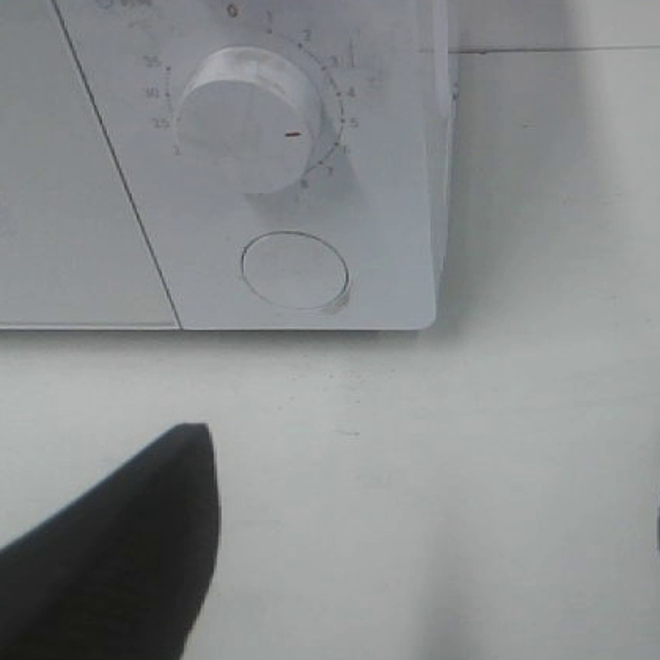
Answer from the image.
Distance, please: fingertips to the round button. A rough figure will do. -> 153 millimetres
